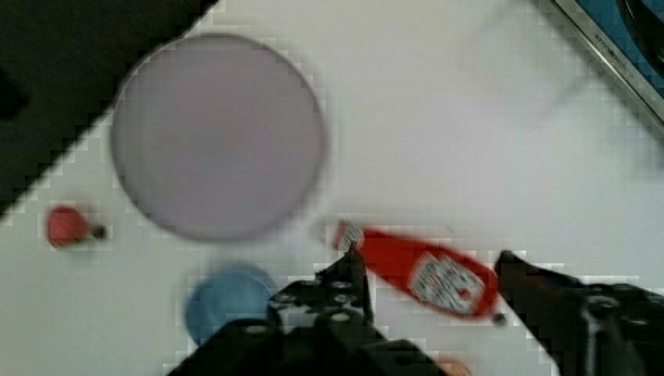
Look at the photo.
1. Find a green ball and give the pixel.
I don't see any green ball in this image.
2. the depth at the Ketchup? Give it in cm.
Roughly 54.8 cm.
